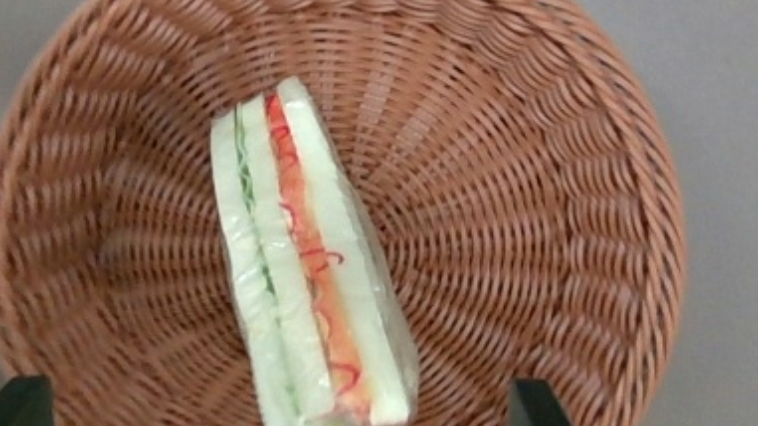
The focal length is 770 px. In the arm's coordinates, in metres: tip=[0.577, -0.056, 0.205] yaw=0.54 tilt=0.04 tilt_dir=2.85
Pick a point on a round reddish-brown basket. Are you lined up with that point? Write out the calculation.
Round reddish-brown basket: at (494, 128)
Spot straight below the gripper: (317, 240)
Error right in the picture ≈ 0.076 m
Error up in the picture ≈ 0.032 m
Picture right, in the arm's axes = (cos(yaw), sin(yaw)) = (cos(0.54), sin(0.54)) = (0.858, 0.514)
Picture up, in the arm's axes = (-sin(yaw), cos(yaw)) = (-0.514, 0.858)
Move = error right · picture right + error up · picture up = 0.076 · (0.858, 0.514) + 0.032 · (-0.514, 0.858) = (0.049, 0.067) m
Target = tip + move = (0.577, -0.056) + (0.049, 0.067) = (0.626, 0.011) m
Length of the move = √(0.049² + 0.067²) = 0.083 m
Lined up (within 0.02 m)? 0.083 ≥ 0.02, so no
